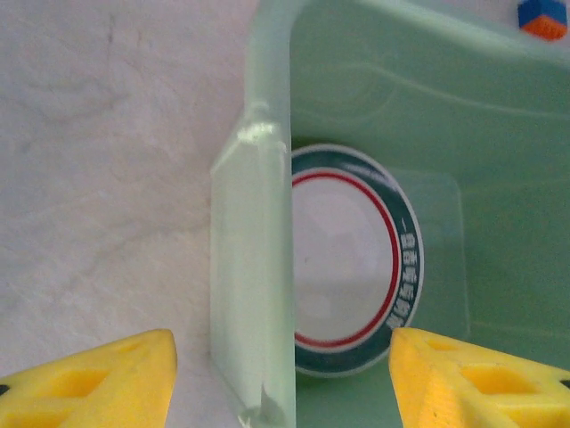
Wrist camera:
- Which of the spot at (344, 348) and the spot at (36, 369) is at the greater distance from the camera?
- the spot at (344, 348)
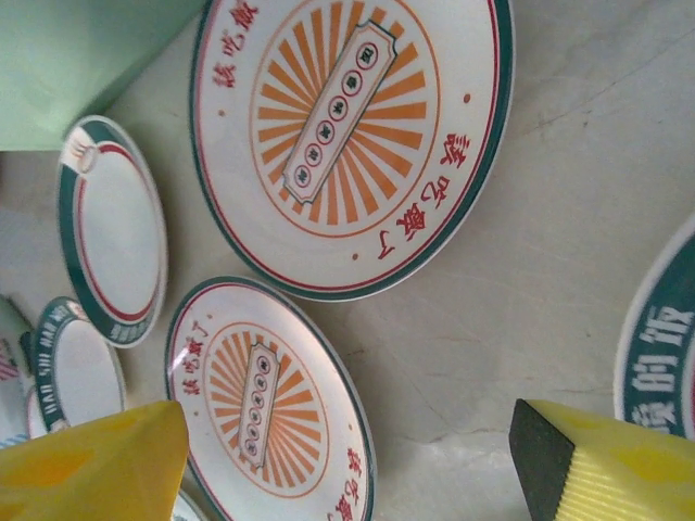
- Which of the spot at (331, 439) and the spot at (555, 275) is at the greater distance from the camera?
- the spot at (331, 439)
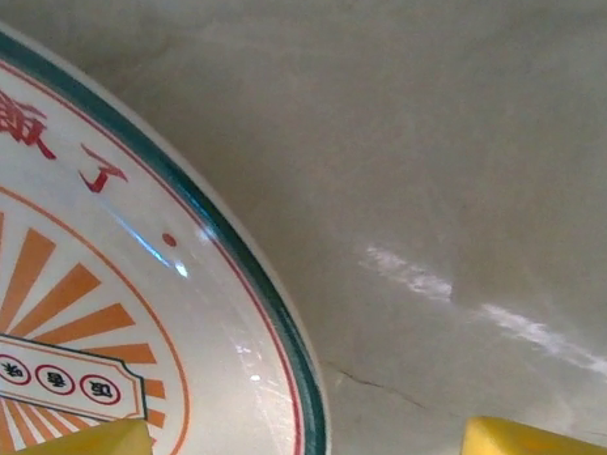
- Which of the spot at (571, 426) and the spot at (523, 154) is at the greater distance from the camera?
- the spot at (571, 426)
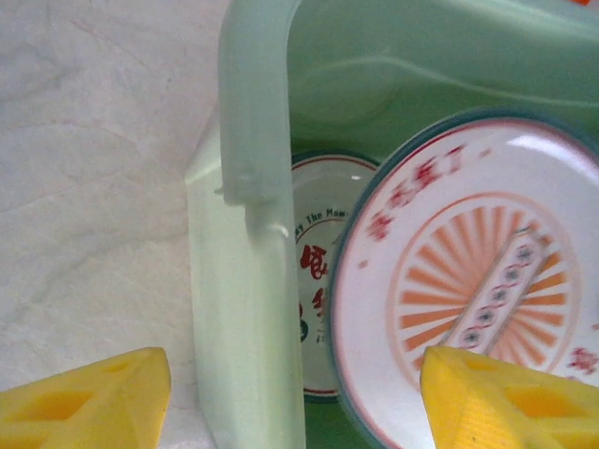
- Which of the spot at (577, 147) and the spot at (186, 73) is at the greater distance from the camera?
- the spot at (186, 73)
